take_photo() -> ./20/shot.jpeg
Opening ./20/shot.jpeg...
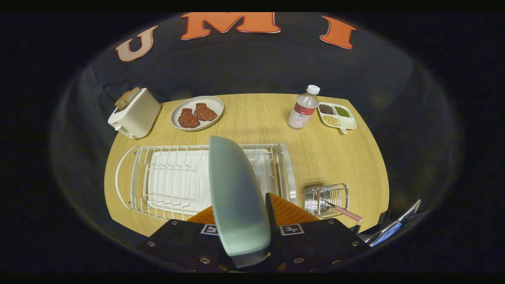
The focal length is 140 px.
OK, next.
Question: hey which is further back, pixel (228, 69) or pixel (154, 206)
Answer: pixel (228, 69)

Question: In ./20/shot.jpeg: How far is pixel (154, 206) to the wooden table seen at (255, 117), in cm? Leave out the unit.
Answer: 44.2

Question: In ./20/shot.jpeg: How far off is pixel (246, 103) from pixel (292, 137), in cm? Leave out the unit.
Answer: 20.7

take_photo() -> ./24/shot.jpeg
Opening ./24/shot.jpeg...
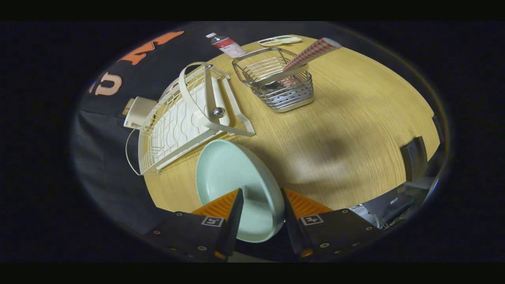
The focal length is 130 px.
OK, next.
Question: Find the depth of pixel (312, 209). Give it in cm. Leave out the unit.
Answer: 8.5

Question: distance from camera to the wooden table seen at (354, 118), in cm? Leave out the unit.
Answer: 14.1

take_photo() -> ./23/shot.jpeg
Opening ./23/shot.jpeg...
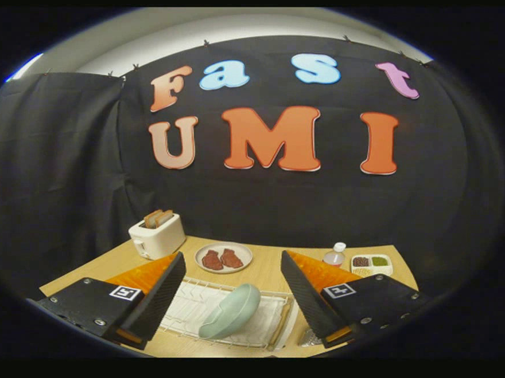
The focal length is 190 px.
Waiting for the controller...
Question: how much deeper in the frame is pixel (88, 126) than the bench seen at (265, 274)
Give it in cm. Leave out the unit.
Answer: 8.8

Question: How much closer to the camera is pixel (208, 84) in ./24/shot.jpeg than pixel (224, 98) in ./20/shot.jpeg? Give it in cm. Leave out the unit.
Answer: 31.0

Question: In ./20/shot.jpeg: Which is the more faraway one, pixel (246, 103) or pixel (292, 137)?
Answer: pixel (246, 103)

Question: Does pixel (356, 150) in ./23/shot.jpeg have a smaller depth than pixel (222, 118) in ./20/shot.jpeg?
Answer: Nope

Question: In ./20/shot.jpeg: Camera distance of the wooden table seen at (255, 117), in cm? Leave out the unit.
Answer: 43.8

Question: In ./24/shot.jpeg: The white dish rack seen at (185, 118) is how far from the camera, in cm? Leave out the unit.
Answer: 30.8

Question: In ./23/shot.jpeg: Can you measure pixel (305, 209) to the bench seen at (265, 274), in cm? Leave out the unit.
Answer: 29.3

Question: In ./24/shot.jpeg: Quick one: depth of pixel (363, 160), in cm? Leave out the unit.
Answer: 12.8

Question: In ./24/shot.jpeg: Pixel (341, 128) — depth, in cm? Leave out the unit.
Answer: 15.1

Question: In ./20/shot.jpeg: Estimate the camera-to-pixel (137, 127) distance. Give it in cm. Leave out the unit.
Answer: 34.6

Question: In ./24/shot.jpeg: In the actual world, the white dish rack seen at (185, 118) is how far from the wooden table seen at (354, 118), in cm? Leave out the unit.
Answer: 37.6

